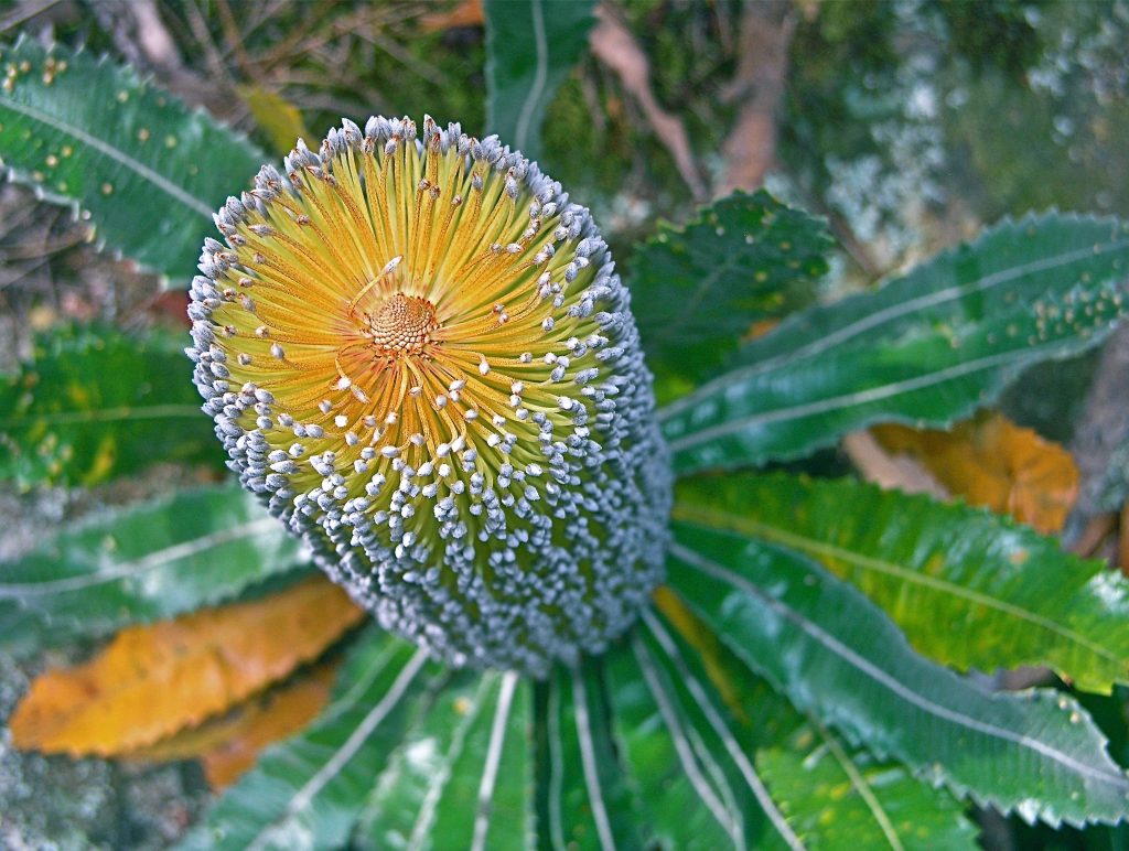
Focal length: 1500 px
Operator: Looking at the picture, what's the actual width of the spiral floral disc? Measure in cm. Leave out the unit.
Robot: 7.9
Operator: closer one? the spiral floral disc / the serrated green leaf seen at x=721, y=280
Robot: spiral floral disc
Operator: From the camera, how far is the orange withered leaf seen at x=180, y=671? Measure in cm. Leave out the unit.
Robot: 40.2
